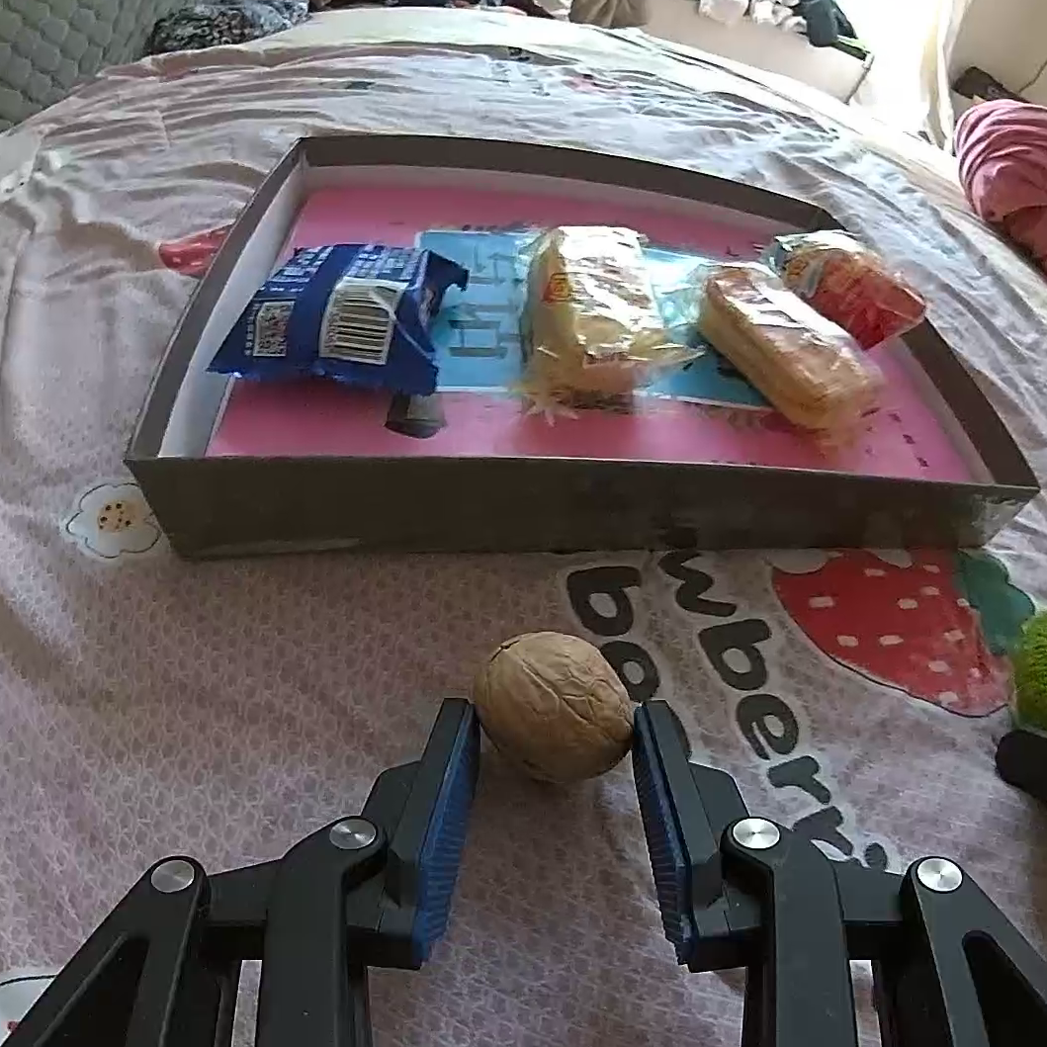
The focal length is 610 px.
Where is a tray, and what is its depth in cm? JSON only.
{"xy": [570, 510], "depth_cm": 15.7}
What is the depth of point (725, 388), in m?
0.22
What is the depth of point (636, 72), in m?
0.58
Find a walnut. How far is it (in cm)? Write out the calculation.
Location: (554, 719)
Endpoints: (505, 641), (602, 774)
Apparent span = sqrt((602 - 505)^2 + (774 - 641)^2) = 165 px
Real span: about 3.3 cm
Distance = focal length * real span / apparent span = 610 * 3.3 / 165 = 12.2 cm
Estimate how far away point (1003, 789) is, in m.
0.14
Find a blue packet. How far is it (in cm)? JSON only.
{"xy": [334, 317], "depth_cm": 16.5}
